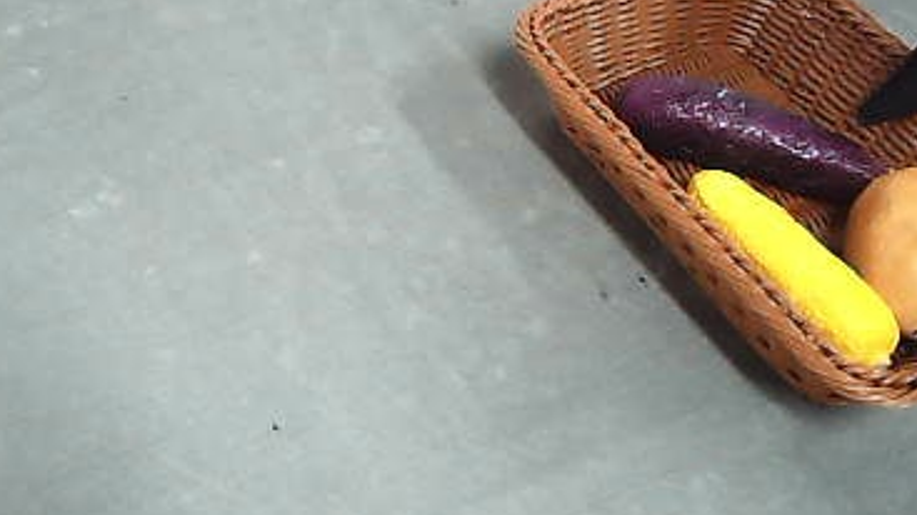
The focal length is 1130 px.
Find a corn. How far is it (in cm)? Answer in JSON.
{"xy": [790, 263], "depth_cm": 53.2}
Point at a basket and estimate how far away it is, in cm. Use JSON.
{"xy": [590, 126], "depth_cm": 56.8}
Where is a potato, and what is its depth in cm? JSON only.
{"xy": [915, 243], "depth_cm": 53.0}
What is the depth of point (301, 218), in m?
0.599
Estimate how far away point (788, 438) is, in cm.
54.1
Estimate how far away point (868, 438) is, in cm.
54.4
